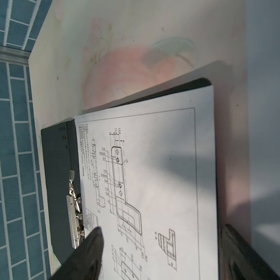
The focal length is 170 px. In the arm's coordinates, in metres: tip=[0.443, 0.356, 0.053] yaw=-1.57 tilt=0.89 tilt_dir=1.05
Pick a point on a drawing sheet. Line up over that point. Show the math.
Drawing sheet: pixel (150, 164)
Going straight down, the gripper lands at: (184, 216)
Offset right in the picture ≈ -0.032 m
Offset up in the picture ≈ 0.029 m
Picture right, in the arm's axes = (cos(yaw), sin(yaw)) = (cos(-1.57), sin(-1.57)) = (0.001, -1.000)
Picture up, in the arm's axes = (-sin(yaw), cos(yaw)) = (1.000, 0.001)
Move = offset right × picture right + offset up × picture up = -0.032 × (0.001, -1.000) + 0.029 × (1.000, 0.001) = (0.029, 0.032) m
Target = tip + move = (0.443, 0.356) + (0.029, 0.032) = (0.472, 0.388) m
Distance to move = √(0.029² + 0.032²) = 0.043 m
Lined up already (within 0.02 m)? 0.043 ≥ 0.02, so no
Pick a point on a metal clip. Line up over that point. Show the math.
Metal clip: pixel (75, 215)
Going straight down, the gripper lands at: (184, 216)
Offset right in the picture ≈ -0.210 m
Offset up in the picture ≈ -0.074 m
Picture right, in the arm's axes = (cos(yaw), sin(yaw)) = (cos(-1.57), sin(-1.57)) = (0.001, -1.000)
Picture up, in the arm's axes = (-sin(yaw), cos(yaw)) = (1.000, 0.001)
Move = offset right × picture right + offset up × picture up = -0.210 × (0.001, -1.000) + (-0.074) × (1.000, 0.001) = (-0.074, 0.210) m
Target = tip + move = (0.443, 0.356) + (-0.074, 0.210) = (0.369, 0.566) m
Distance to move = √((-0.074)² + 0.210²) = 0.223 m
Lined up already (within 0.02 m)? 0.223 ≥ 0.02, so no
